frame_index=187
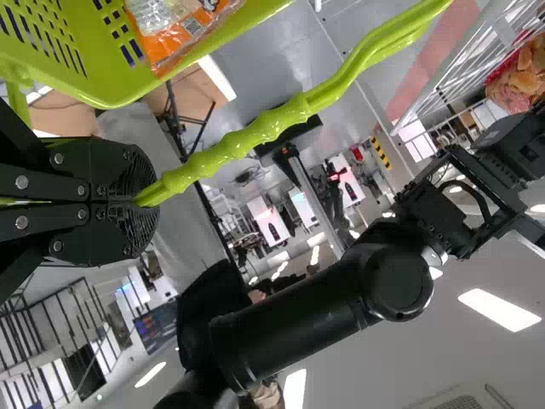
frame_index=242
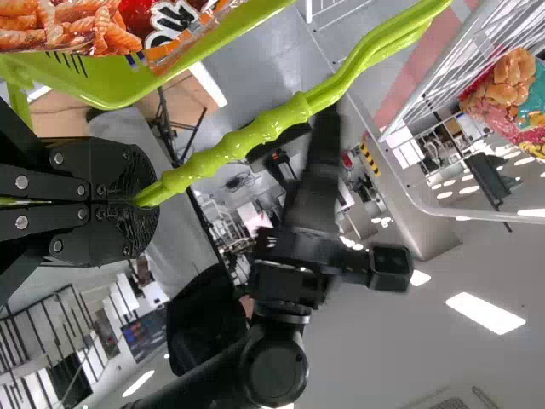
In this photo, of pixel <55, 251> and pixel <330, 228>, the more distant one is pixel <330, 228>.
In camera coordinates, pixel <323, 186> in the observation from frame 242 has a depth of 11.9 in.
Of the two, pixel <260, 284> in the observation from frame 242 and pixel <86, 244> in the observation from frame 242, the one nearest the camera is pixel <86, 244> in the observation from frame 242.
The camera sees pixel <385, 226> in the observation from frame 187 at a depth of 14.8 in.
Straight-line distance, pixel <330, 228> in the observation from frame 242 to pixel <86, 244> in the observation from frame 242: 8.4 in.
